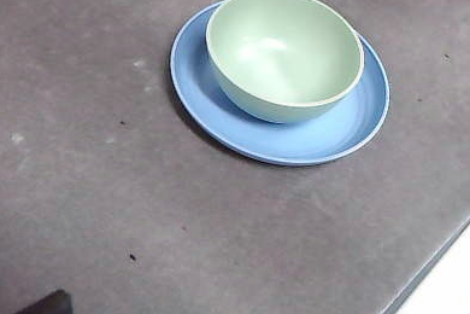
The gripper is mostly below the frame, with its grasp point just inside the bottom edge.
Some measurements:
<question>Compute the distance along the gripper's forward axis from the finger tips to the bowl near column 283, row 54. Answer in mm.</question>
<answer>About 426 mm.</answer>
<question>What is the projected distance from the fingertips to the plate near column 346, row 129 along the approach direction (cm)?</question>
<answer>Still 37 cm.</answer>
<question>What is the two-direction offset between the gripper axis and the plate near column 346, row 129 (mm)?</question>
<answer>Move 62 mm right and 66 mm down.</answer>
